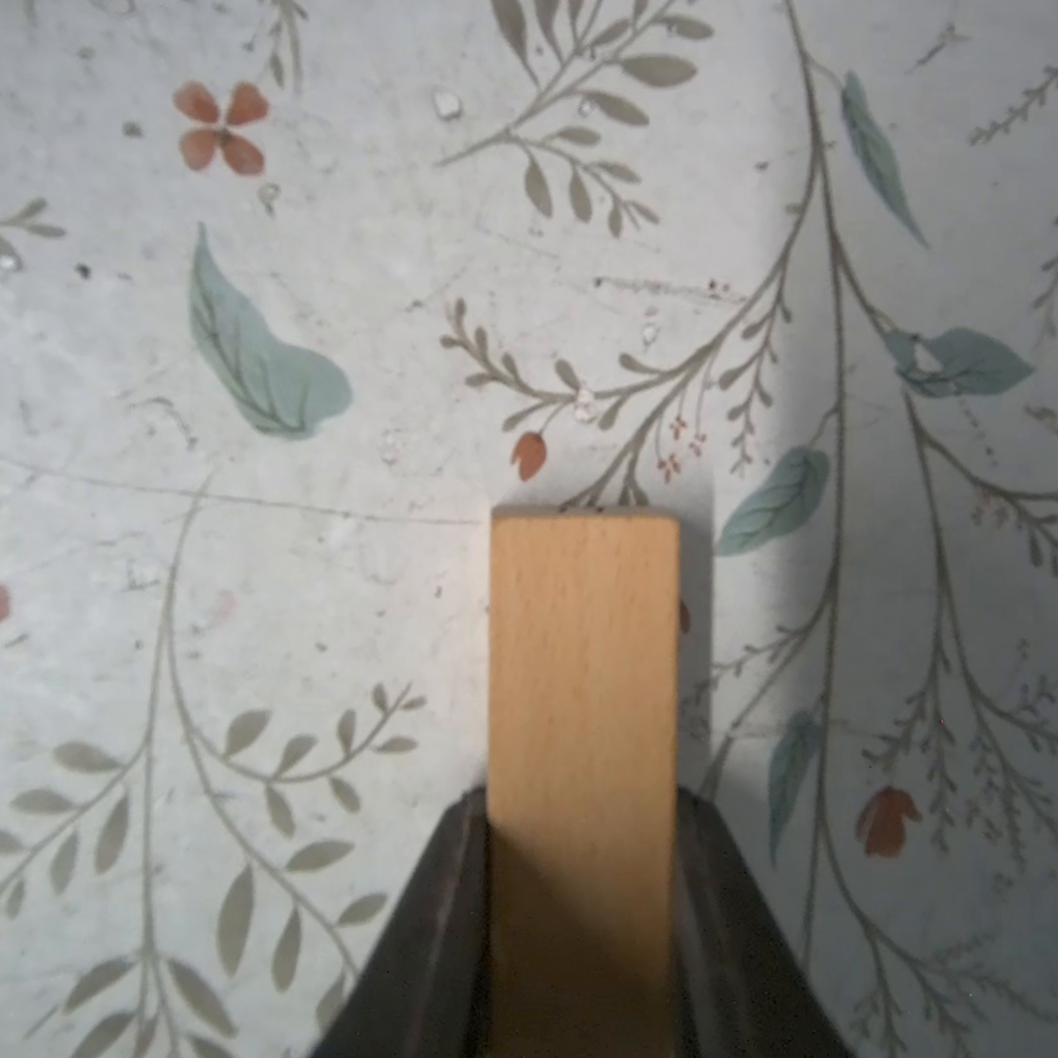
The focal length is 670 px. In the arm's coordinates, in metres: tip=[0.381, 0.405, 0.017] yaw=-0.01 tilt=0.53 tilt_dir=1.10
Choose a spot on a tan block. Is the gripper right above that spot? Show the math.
Tan block: at (581, 660)
Where the gripper would land: (592, 840)
Gap right in the picture ≈ -0.003 m
Gap up in the picture ≈ 0.026 m
Picture right, in the arm's axes = (cos(yaw), sin(yaw)) = (cos(-0.01), sin(-0.01)) = (1.000, -0.010)
Picture up, in the arm's axes = (-sin(yaw), cos(yaw)) = (0.010, 1.000)
Move = gap right × picture right + gap up × picture up = -0.003 × (1.000, -0.010) + 0.026 × (0.010, 1.000) = (-0.003, 0.026) m
New position = tip + move = (0.381, 0.405) + (-0.003, 0.026) = (0.378, 0.431) m
Length of the move = √((-0.003)² + 0.026²) = 0.026 m
Lined up (within 0.02 m)? 0.026 ≥ 0.02, so no
